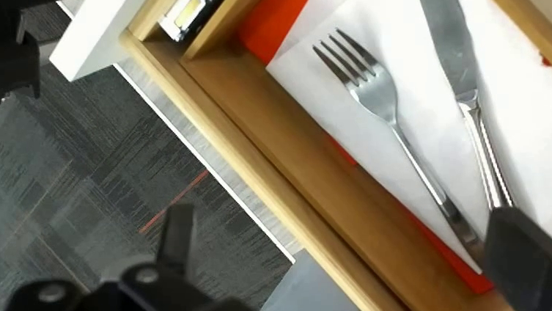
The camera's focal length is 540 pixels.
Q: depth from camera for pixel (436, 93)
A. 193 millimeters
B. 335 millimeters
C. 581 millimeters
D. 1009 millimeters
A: B
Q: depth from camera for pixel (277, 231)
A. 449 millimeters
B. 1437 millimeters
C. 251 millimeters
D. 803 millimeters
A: B
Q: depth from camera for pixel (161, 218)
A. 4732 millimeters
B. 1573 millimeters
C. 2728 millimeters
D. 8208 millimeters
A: B
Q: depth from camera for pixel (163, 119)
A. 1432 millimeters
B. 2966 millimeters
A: A
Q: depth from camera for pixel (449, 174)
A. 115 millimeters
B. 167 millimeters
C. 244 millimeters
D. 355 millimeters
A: D
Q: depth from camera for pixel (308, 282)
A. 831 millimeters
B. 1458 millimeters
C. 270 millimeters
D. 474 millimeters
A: A
